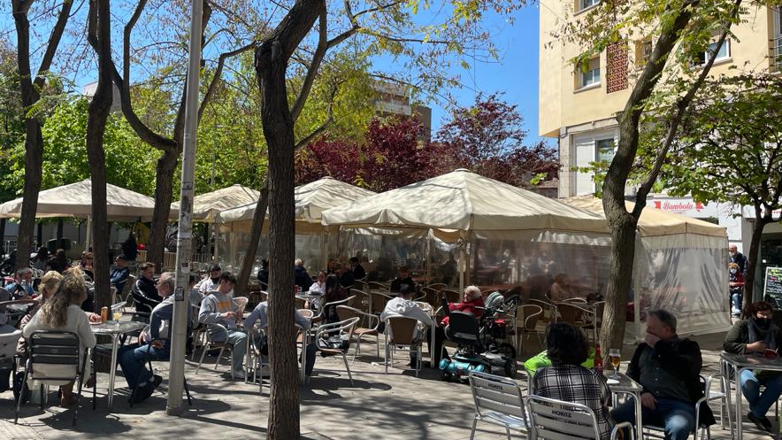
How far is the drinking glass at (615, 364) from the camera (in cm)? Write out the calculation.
Endpoints: (614, 348), (614, 376)
Real size ~ 25.4 cm
Size in pixels = 376 - 348 = 28 px
Focal length ~ 730 px
Depth = focal length * real size / size in pixels = 730 * 25.4 / 28 = 662.2 cm
